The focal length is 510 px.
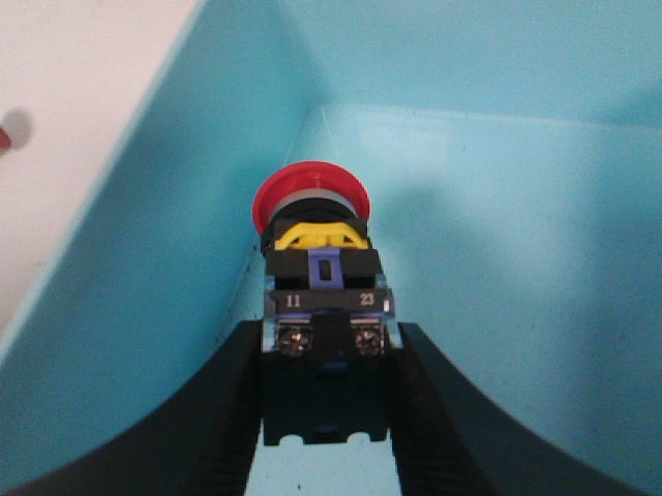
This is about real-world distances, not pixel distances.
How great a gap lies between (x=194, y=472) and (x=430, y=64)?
23.7 cm

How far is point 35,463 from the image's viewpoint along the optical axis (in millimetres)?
159

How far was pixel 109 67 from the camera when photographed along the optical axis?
1.219 ft

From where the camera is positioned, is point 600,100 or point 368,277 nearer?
point 368,277

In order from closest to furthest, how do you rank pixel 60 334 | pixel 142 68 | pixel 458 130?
pixel 60 334 → pixel 458 130 → pixel 142 68

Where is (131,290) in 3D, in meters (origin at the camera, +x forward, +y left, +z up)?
(0.188, 0.072, -0.020)

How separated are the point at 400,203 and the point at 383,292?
147 mm

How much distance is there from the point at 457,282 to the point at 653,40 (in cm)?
13.2

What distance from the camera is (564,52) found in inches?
9.19

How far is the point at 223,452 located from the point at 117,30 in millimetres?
388

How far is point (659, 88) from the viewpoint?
0.783 ft

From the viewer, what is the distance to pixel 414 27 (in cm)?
24.1

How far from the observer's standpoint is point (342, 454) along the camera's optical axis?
0.217 metres

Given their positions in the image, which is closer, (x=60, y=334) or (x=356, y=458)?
(x=60, y=334)

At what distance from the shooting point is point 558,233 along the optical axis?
0.790 feet

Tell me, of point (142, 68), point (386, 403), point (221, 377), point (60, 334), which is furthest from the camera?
point (142, 68)

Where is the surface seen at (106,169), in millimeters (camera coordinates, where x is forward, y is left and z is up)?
(173, 75, 22)

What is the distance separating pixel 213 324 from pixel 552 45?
201mm

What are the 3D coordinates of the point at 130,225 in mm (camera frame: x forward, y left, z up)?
(183, 71, 4)

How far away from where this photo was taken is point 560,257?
9.24 inches

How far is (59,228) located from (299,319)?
251 millimetres

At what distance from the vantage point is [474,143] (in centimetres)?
27.3

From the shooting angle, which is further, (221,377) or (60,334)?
(60,334)
